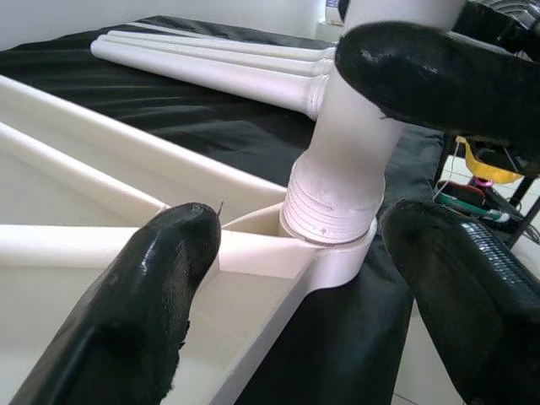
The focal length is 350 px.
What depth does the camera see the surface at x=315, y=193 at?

roughly 17.6 centimeters

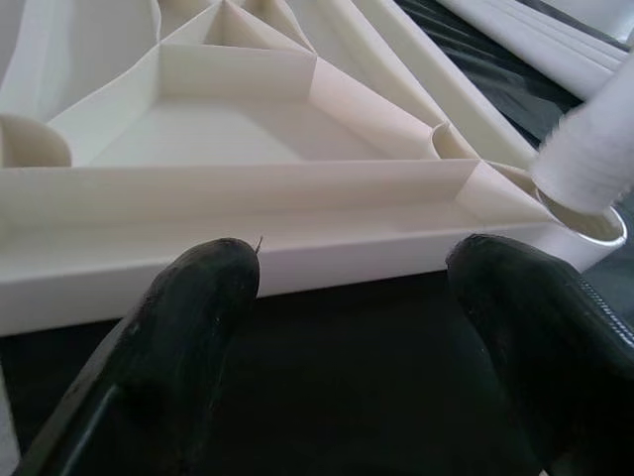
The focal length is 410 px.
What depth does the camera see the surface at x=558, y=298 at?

roughly 6.5 centimeters

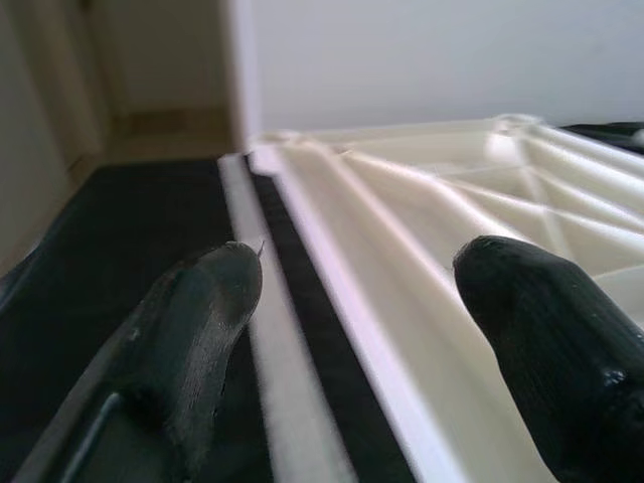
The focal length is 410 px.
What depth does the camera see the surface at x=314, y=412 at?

roughly 18.8 centimeters

